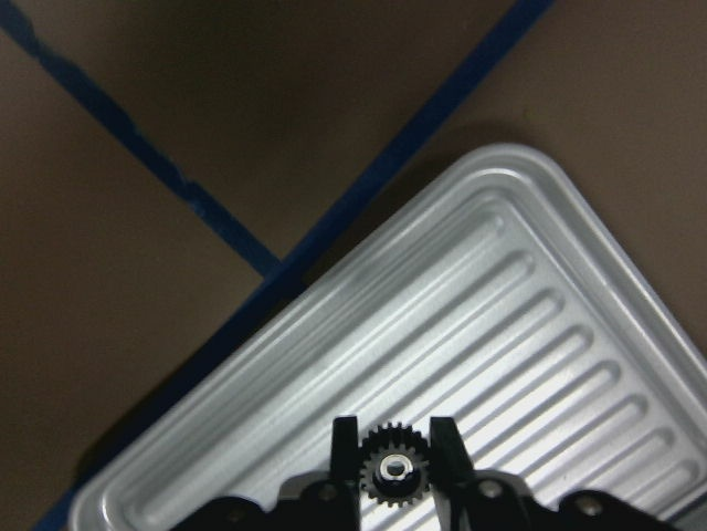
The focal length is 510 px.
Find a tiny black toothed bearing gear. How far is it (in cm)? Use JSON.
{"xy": [393, 450], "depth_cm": 14.0}
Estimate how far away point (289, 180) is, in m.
0.21
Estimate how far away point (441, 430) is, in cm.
14.7
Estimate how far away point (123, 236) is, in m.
0.21
